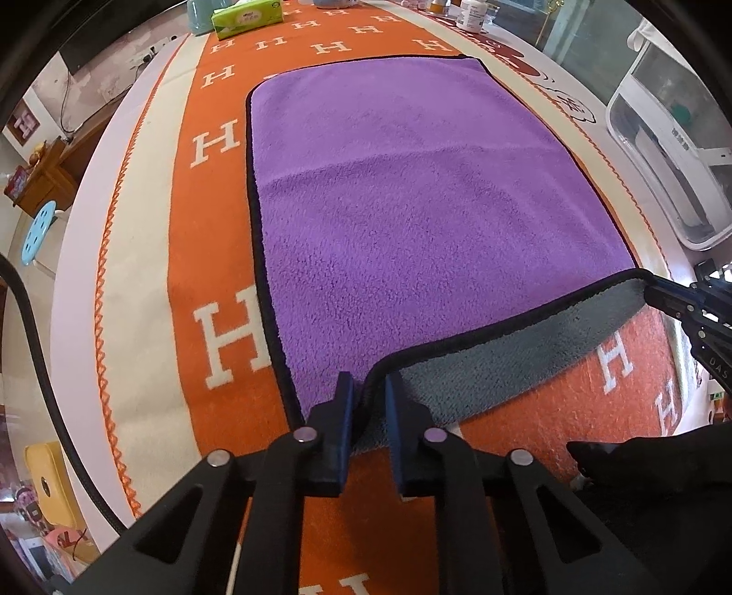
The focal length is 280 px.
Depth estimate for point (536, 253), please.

0.154 meters

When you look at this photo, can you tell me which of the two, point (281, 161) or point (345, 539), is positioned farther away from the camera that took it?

Point (281, 161)

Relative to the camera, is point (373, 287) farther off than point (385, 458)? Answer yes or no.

Yes

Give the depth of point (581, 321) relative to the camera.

0.128 meters

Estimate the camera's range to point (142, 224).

0.160 meters

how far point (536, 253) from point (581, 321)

0.052 meters

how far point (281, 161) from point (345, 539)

0.233 meters

